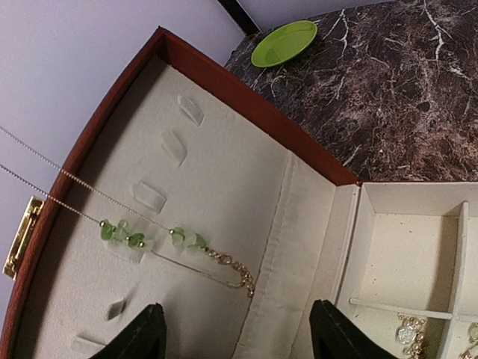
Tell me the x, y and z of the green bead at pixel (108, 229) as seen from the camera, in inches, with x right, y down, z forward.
-2.1, 0.8, 4.0
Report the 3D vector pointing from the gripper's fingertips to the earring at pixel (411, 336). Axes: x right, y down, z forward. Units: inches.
5.2, 2.5, 1.7
